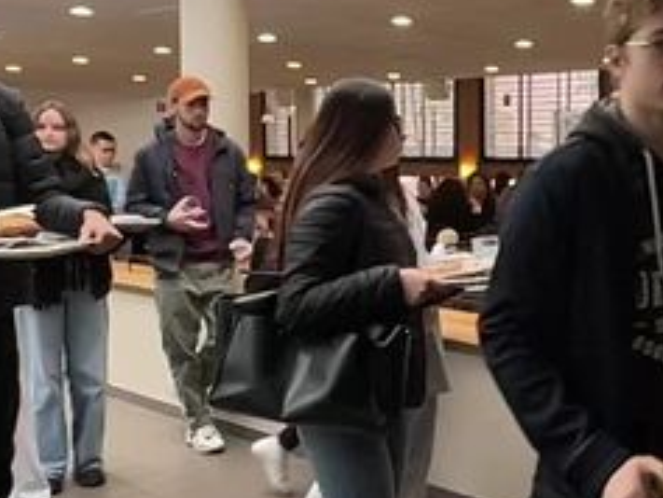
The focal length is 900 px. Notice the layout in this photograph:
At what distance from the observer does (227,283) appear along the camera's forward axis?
4134mm

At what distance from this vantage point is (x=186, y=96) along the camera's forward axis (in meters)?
3.94

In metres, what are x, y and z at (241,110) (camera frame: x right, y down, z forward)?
(-0.48, -0.79, 5.29)

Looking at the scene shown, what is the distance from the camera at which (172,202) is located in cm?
400

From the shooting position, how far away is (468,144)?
58.8 feet

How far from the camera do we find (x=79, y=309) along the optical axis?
12.8 ft

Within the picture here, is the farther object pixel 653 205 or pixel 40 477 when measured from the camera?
pixel 40 477

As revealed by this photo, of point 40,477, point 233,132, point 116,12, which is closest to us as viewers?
point 40,477

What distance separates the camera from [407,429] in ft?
7.86

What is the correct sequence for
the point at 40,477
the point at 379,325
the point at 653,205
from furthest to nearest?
1. the point at 40,477
2. the point at 379,325
3. the point at 653,205

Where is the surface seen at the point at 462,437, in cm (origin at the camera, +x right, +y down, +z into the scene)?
(51, 73, 349)

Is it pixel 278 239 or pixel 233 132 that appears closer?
pixel 278 239

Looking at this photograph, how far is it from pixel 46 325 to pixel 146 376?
1.35 metres

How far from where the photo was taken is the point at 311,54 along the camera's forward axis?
34.9ft

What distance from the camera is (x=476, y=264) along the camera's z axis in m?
2.35

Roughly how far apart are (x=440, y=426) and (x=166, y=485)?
1160 millimetres

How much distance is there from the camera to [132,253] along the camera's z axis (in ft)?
17.1

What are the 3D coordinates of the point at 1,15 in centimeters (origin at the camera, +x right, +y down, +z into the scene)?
(-274, -202, 842)

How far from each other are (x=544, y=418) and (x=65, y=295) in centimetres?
296

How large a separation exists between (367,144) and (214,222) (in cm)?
217

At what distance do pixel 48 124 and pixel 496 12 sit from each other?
13.9ft

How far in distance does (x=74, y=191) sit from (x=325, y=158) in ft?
7.26
